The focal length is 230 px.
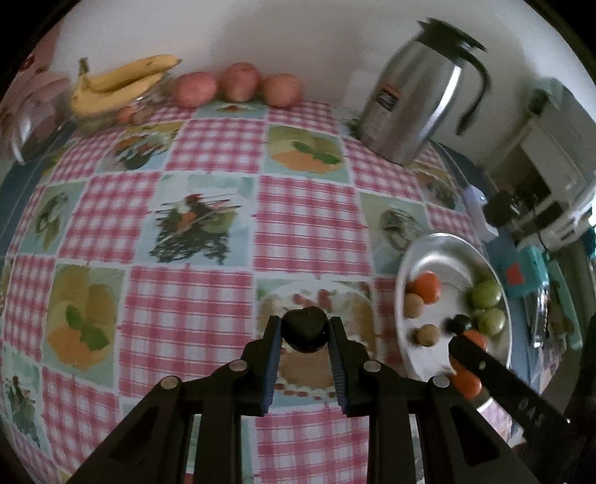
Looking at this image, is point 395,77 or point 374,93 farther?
point 374,93

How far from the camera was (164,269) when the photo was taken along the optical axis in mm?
185

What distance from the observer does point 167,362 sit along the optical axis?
0.15 metres

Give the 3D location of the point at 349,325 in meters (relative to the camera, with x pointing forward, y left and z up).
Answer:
(0.206, -0.045, -0.059)

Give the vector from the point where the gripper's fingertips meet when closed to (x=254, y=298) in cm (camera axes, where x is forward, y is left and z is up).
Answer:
(6.6, 4.1, 0.3)

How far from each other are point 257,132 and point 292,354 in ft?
0.96

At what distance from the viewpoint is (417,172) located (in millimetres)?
350

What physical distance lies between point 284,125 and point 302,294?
0.866 ft

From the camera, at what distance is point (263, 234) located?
0.22 meters

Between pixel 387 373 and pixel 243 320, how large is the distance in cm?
14.0

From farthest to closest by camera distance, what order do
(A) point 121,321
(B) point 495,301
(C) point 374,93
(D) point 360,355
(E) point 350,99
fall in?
(E) point 350,99, (C) point 374,93, (B) point 495,301, (A) point 121,321, (D) point 360,355

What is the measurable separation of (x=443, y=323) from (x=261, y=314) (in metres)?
0.21

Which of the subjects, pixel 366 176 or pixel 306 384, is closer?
pixel 306 384

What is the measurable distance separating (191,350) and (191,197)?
0.520ft

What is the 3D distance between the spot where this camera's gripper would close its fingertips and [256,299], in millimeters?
76

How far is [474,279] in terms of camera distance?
0.27 m

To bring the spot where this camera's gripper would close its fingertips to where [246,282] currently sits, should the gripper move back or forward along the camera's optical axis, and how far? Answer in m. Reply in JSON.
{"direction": "forward", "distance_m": 0.070}

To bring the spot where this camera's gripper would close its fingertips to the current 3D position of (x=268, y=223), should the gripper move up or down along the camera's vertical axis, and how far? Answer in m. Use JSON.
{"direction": "up", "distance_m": 0.074}

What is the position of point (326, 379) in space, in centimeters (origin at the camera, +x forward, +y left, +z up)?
(18.0, -2.2, -10.3)

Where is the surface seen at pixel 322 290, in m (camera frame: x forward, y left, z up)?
(0.214, -0.019, -0.027)

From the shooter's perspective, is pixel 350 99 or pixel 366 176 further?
pixel 350 99

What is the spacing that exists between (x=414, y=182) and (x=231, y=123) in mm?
305

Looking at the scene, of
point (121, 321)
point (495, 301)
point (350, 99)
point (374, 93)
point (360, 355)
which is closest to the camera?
point (360, 355)

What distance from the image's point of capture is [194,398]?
0.06 m

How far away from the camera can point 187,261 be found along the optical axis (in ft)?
0.64

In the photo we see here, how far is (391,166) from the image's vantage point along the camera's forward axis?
0.33 meters

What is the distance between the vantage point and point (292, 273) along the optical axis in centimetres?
21.4
